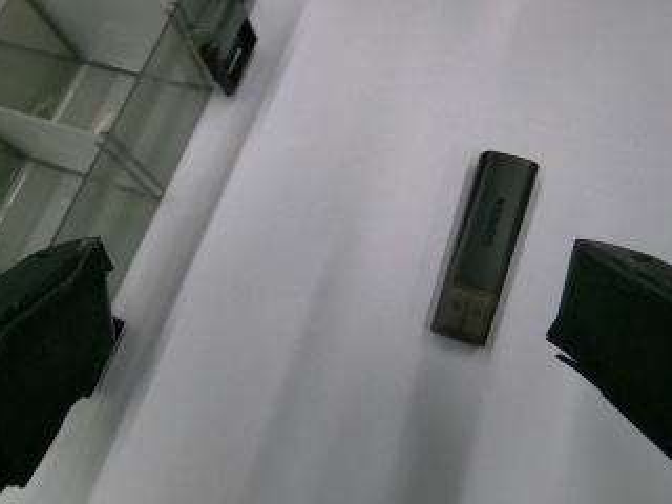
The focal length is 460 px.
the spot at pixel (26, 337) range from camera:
0.063 meters
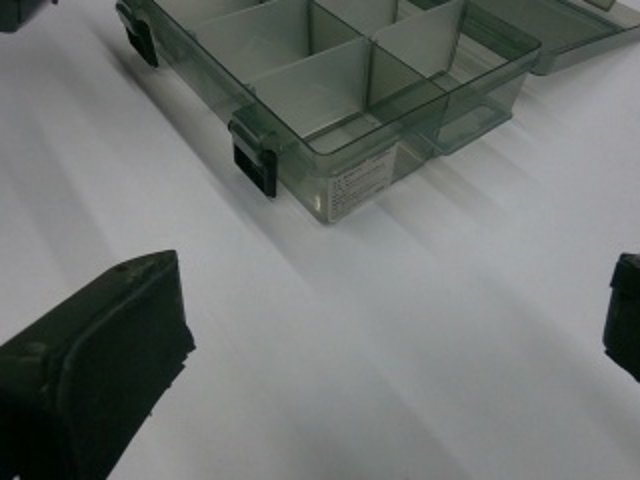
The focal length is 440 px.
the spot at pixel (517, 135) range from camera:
0.216 meters
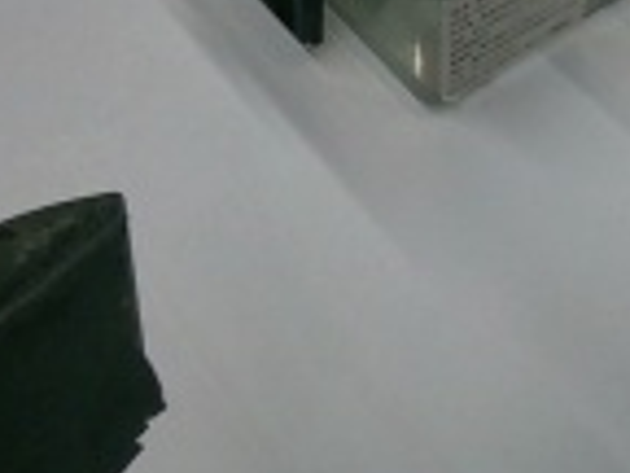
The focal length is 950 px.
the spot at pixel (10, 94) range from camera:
0.187 meters
